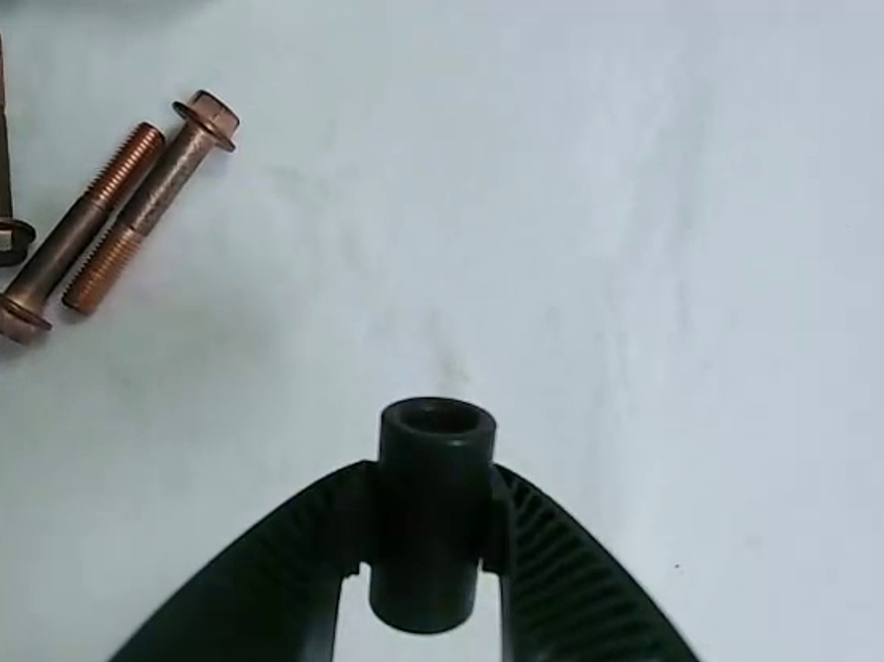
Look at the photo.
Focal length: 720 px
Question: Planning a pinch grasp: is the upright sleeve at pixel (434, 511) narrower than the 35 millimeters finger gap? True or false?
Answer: True

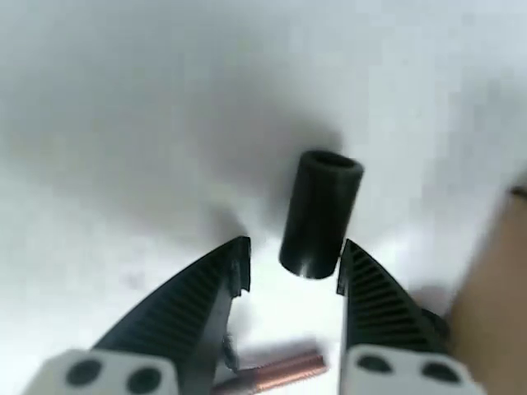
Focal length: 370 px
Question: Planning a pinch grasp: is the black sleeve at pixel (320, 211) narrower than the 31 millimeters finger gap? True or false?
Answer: True

